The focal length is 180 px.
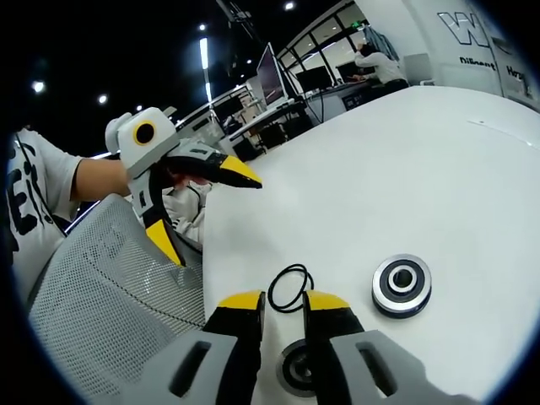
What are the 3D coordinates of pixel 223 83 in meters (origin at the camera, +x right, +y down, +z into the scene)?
(-1.475, -3.337, 3.825)

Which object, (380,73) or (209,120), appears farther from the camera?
(209,120)

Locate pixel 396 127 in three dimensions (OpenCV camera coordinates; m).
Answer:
(0.254, -0.171, 0.295)

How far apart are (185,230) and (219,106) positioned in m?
2.942

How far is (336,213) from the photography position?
0.636 feet

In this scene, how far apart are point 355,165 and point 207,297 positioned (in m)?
0.275

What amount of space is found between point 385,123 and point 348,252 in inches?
14.24

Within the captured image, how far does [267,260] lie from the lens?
187 millimetres

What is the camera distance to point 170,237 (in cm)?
13.0

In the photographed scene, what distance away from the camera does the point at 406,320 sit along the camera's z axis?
0.076 metres

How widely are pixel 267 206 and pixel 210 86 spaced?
477.8 centimetres

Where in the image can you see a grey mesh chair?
[101,287]

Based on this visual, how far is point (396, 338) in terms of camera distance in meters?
0.070

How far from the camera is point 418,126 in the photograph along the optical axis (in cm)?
25.4

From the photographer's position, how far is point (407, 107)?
1.195 ft

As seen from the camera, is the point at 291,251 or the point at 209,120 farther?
the point at 209,120

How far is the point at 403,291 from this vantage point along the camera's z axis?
0.078 meters

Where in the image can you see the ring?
[291, 289]

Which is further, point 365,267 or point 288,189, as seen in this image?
point 288,189
